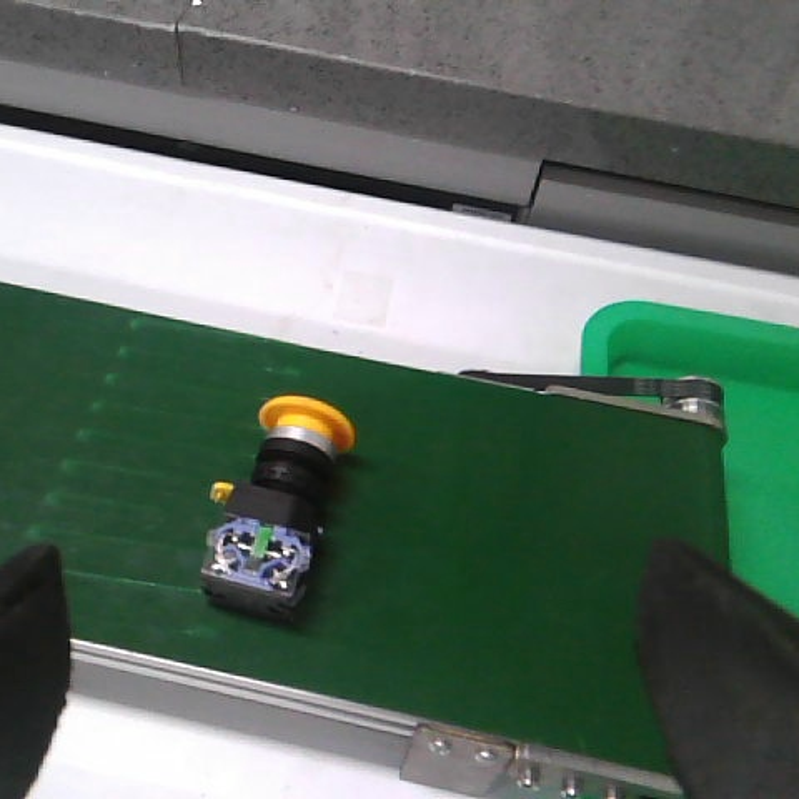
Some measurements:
Q: To hide the button @ (273,518), which half of the photo should you cover, the right or left?
A: left
Q: In a pixel editor, which arrow, left or right, would you hold to drag a marker placed on the button @ (273,518) over to the belt @ (526,533)?
A: right
Q: From the camera's view, to sweep the belt @ (526,533) away from the gripper, do you sweep to the right?
A: yes
Q: If we cropped this photo down to only its right half, would the part of the green bin @ (759,433) still be in it?
A: yes
